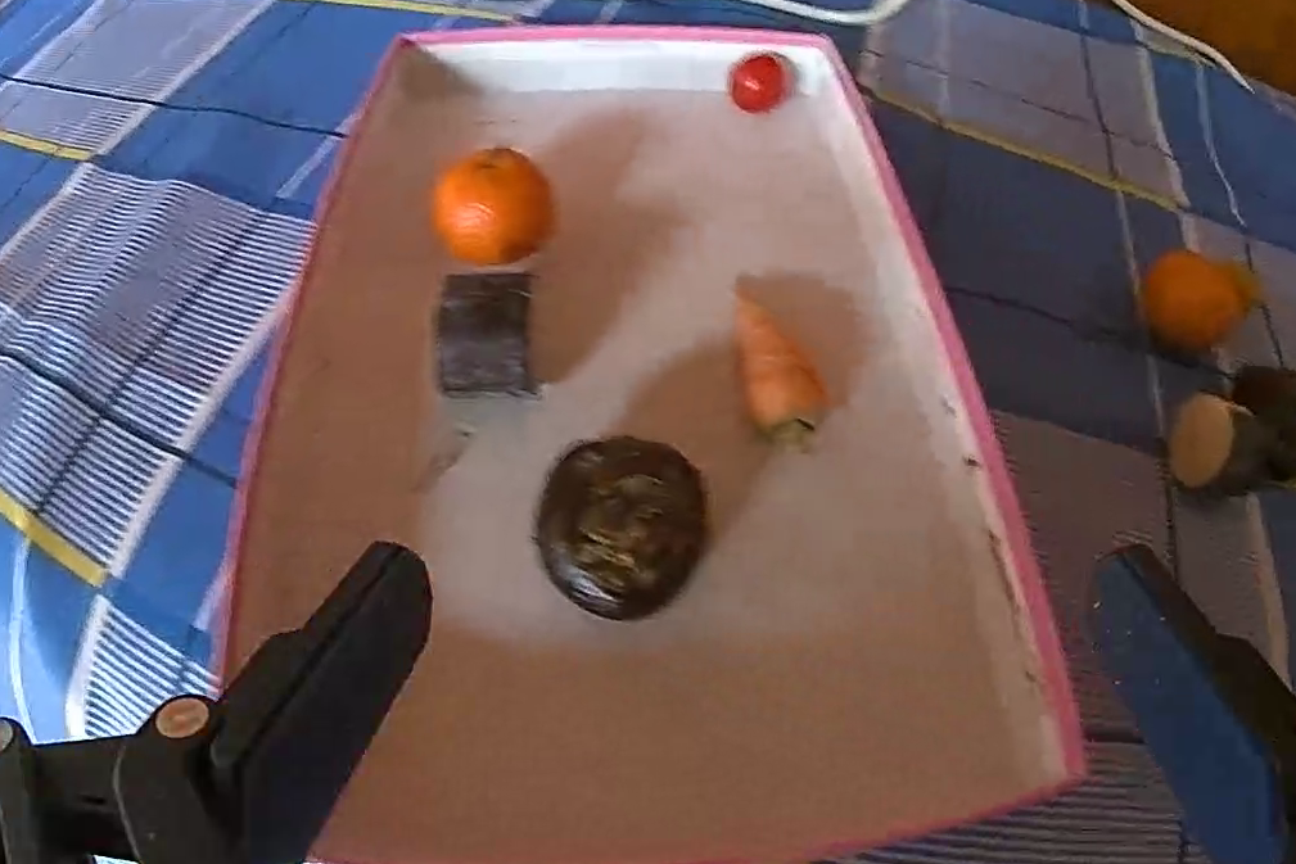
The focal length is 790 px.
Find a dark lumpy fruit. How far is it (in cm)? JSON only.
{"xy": [623, 507], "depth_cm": 17.6}
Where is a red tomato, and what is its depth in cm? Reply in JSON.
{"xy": [759, 78], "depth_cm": 31.7}
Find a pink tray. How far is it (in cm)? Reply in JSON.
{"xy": [852, 675], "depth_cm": 18.0}
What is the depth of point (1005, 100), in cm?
38.3
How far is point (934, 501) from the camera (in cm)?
21.6
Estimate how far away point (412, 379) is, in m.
0.219
